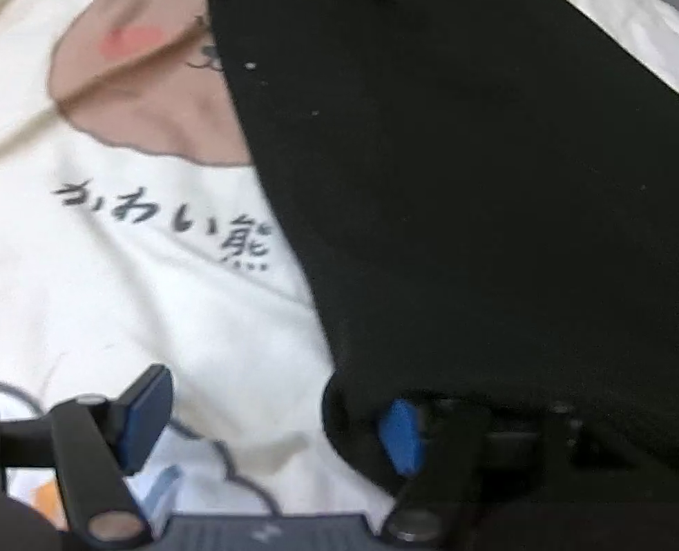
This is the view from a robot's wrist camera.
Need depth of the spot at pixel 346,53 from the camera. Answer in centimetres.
23.9
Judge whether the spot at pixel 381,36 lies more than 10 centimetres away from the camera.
yes
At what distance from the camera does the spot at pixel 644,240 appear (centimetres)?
22.7
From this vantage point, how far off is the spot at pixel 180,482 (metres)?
0.153
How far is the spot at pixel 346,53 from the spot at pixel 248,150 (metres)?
0.073
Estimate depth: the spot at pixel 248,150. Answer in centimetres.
22.1
